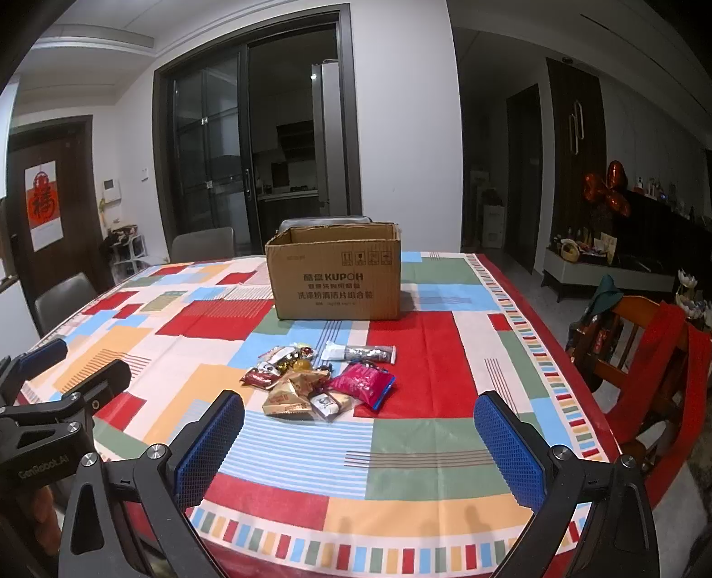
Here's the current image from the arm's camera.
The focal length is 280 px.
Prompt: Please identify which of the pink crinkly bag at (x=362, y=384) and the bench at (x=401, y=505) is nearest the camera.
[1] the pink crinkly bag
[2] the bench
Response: [2] the bench

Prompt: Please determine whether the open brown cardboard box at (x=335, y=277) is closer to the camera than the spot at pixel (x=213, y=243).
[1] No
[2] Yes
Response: [2] Yes

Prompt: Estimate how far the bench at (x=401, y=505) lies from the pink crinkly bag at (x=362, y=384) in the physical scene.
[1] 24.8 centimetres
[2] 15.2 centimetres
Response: [2] 15.2 centimetres

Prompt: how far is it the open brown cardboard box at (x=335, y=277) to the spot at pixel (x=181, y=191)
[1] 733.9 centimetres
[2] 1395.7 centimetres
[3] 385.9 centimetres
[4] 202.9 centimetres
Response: [4] 202.9 centimetres

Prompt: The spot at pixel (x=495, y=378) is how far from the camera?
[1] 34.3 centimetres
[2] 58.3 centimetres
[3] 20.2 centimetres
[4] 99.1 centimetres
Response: [1] 34.3 centimetres

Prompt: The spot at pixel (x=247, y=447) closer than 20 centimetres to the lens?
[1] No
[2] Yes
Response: [1] No

